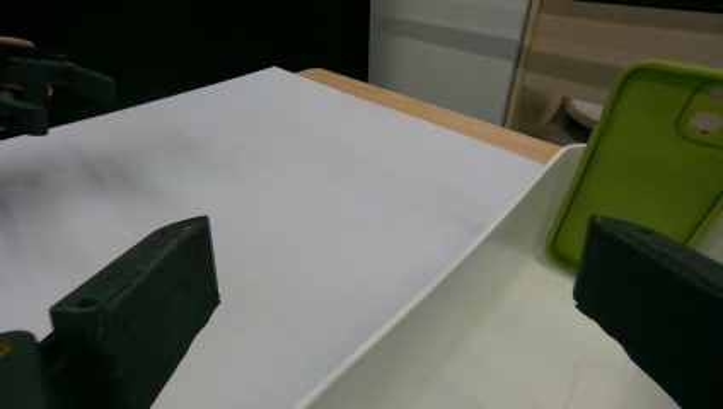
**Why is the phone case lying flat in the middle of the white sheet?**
It isn't; the phone case is leaning up inside the white tray on the right.

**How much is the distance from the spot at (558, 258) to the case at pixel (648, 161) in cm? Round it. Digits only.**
9

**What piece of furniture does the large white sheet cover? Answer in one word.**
Table

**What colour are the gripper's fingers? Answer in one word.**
Black

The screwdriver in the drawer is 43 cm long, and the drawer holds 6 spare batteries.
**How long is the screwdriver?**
43 cm

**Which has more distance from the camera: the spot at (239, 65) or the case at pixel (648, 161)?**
spot at (239, 65)

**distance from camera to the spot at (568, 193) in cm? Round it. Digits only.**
26

